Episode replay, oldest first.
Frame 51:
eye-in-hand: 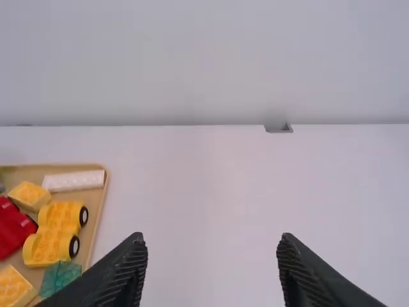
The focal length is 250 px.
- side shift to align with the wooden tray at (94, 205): Left by 0.186 meters.
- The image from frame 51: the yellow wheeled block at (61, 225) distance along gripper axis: 0.199 meters.
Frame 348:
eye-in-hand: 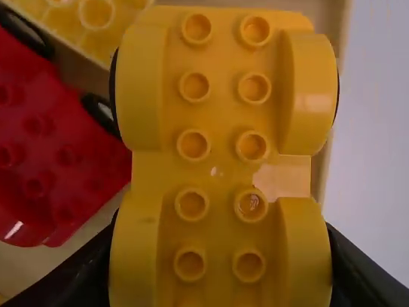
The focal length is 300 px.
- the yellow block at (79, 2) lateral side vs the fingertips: Left.
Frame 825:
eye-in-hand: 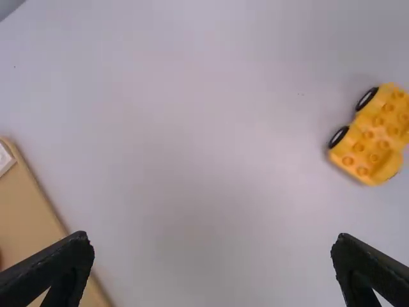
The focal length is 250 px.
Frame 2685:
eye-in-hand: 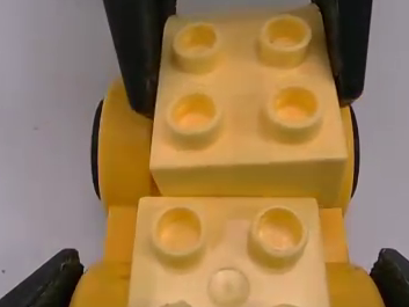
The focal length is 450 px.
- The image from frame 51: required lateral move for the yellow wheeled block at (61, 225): Left.
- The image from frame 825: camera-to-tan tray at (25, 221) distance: 0.300 meters.
